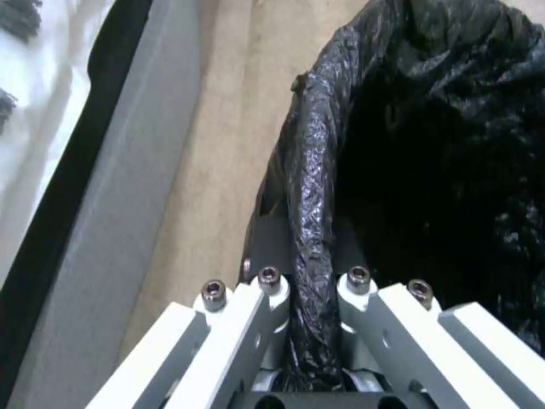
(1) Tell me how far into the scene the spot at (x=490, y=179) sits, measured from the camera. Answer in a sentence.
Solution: The spot at (x=490, y=179) has a depth from the camera of 0.199 m.
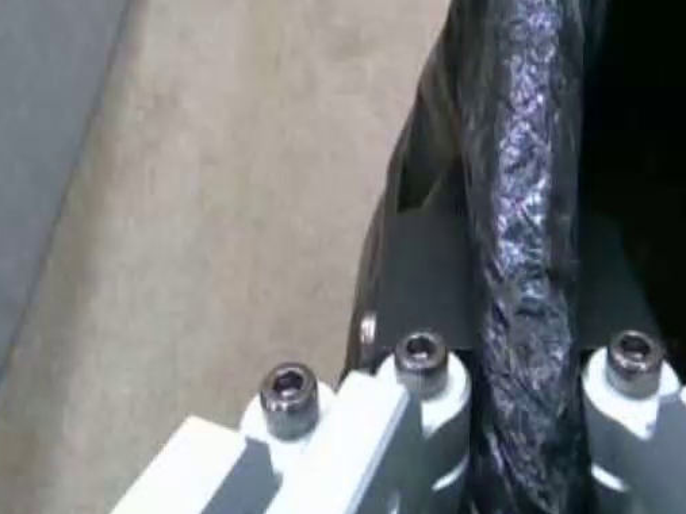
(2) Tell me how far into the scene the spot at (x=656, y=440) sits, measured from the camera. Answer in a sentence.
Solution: The spot at (x=656, y=440) has a depth from the camera of 0.082 m.
